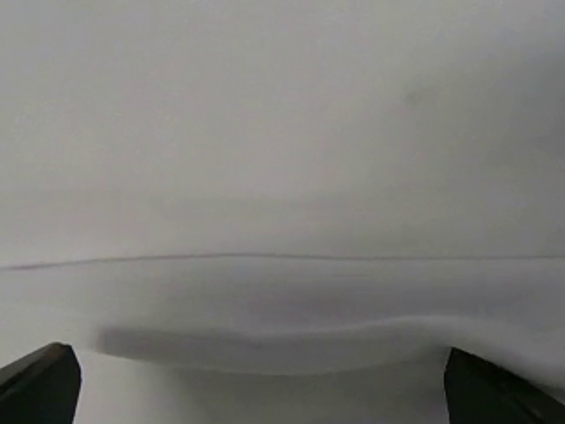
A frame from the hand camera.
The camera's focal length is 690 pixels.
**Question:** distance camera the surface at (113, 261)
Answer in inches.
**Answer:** 6.7 in.

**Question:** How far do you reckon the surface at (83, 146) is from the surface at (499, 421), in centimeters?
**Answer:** 11.0 cm.

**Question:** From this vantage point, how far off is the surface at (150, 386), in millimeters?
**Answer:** 177 mm.

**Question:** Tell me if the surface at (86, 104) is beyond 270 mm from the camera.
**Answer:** No.

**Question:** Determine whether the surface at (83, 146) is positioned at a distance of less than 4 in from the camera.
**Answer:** No.

